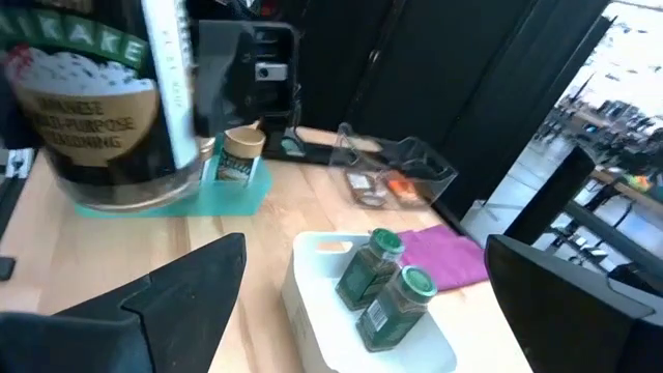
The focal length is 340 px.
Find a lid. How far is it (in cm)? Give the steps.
Position in the image: (418, 284)
Endpoints: (402, 270), (430, 298)
Size in pixels = sqrt((430 - 402)^2 + (298 - 270)^2) = 40 px
True size ≈ 4.0 cm
Depth = focal length * true size / size in pixels = 340 * 4.0 / 40 = 34.0 cm
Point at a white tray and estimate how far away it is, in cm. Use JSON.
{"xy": [321, 275], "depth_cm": 46.3}
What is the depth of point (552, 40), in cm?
155.9
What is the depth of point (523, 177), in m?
3.904
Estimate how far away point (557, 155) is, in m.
3.560
